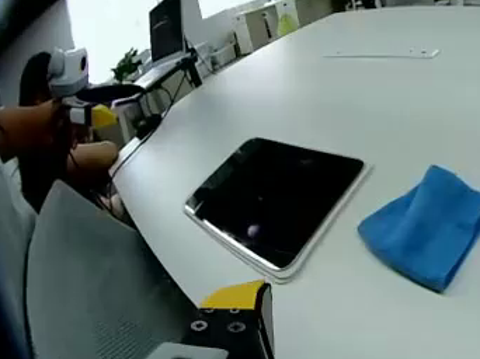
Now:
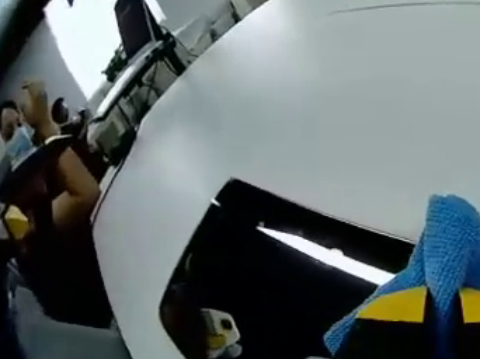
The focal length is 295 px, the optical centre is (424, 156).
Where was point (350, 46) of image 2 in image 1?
[331, 80]
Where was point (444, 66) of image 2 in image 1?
[380, 92]
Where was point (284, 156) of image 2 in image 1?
[283, 129]
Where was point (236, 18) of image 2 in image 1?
[238, 51]
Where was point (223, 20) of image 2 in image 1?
[226, 50]
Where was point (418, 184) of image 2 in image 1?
[349, 139]
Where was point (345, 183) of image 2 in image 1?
[315, 139]
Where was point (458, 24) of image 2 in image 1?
[399, 71]
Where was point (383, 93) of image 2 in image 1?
[344, 103]
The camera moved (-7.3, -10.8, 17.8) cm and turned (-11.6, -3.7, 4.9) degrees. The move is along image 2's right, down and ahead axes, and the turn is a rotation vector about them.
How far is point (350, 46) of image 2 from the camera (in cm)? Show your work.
In image 1: (331, 80)
Lens distortion: too large to triangulate
Estimated depth ~ 35.0 cm
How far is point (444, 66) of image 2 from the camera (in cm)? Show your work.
In image 1: (380, 92)
Lens distortion: small
Without the rotation = (380, 92) rotated by (11.6, 3.7, -4.9) degrees = (389, 30)
Shift in x = 389 - 444 = -55 px
Pixels from centre = 389 - 424 = -35 px
Depth = (focal length * move right - pixels from centre * move ahead) / shift = (295 * (-7.3) - (-35) * 17.8) / (-55) = (-2153.5 - (-623)) / (-55) = -1530.5 / (-55) = 27.8 cm
